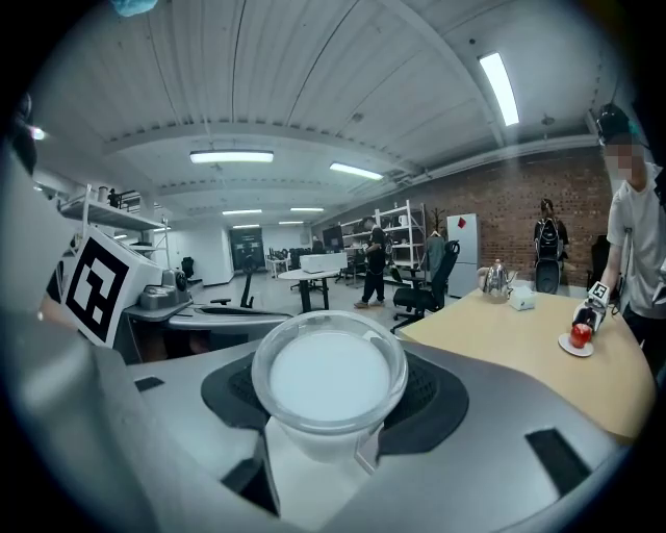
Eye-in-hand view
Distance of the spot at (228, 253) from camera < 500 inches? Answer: yes
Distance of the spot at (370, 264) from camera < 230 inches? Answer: yes
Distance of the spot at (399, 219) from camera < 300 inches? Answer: yes
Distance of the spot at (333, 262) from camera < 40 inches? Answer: no
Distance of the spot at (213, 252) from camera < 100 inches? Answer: no
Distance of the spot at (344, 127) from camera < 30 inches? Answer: no
